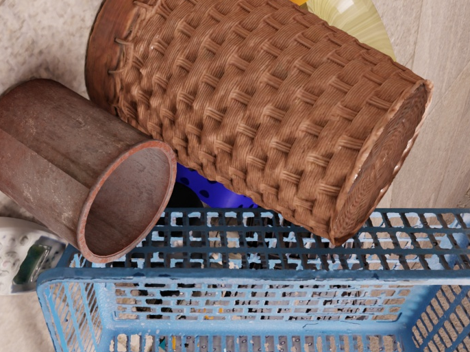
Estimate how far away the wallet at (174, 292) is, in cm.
77.6
